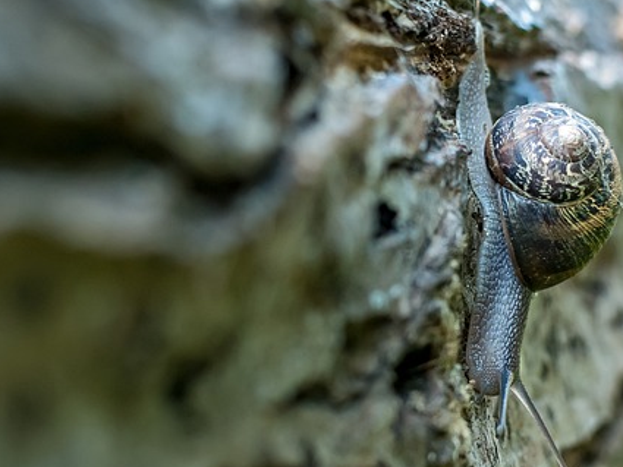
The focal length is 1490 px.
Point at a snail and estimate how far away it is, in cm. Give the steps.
Location: (528, 221)
Endpoints: (480, 28), (502, 432)
Size in pixels = √((502 − 480)² + (432 − 28)²) = 405 px
Actual size ≈ 7.1 cm
Distance from the camera = focal length × actual size ÷ size in pixels = 1490 × 7.1 ÷ 405 = 26.1 cm
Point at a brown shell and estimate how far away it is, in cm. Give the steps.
Location: (553, 189)
Endpoints: (544, 104), (563, 280)
Size in pixels = √((563 − 544)² + (280 − 104)²) = 177 px
Actual size ≈ 3.1 cm
Distance from the camera = focal length × actual size ÷ size in pixels = 1490 × 3.1 ÷ 177 = 26.1 cm
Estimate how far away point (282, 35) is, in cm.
20.0
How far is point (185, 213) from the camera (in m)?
0.19
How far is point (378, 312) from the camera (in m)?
0.22
